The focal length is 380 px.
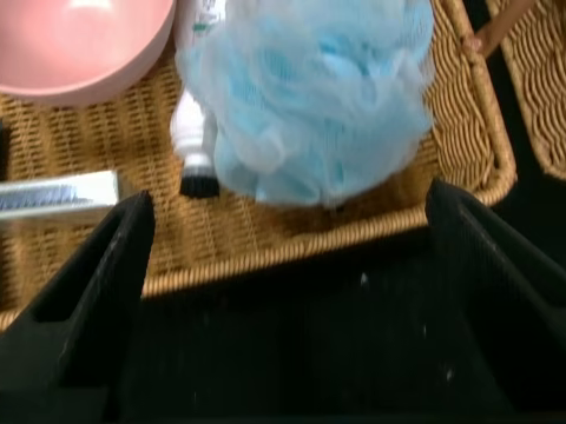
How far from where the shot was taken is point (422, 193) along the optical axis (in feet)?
0.945

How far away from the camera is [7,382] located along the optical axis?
0.060 metres

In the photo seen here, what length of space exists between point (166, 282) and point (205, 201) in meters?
0.079

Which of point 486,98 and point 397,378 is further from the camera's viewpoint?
point 397,378

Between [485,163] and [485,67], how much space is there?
5.8 cm

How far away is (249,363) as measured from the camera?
262 millimetres

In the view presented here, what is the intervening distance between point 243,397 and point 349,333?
0.086 m

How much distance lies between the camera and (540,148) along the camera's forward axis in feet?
1.003

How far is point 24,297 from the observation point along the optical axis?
0.238 meters

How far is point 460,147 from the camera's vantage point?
0.868 feet

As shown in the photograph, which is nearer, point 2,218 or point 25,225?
point 2,218

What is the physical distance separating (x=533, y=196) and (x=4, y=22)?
15.57 inches

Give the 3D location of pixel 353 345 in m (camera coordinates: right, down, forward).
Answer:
(0.049, 0.095, 0.273)

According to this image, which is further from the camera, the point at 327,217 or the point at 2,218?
the point at 327,217

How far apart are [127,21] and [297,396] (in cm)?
29.0

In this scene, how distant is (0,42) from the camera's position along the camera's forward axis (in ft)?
0.731

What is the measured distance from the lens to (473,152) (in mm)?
253

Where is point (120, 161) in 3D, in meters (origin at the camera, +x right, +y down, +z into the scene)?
(-0.114, -0.035, 0.261)

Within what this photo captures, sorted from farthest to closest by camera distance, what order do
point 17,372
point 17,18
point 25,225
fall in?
point 17,18 > point 25,225 > point 17,372

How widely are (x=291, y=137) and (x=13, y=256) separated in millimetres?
202

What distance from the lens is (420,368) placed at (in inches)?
10.87

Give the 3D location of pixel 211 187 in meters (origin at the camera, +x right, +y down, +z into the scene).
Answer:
(-0.046, -0.016, 0.245)

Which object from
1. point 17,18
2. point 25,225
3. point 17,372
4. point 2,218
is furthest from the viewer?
point 17,18
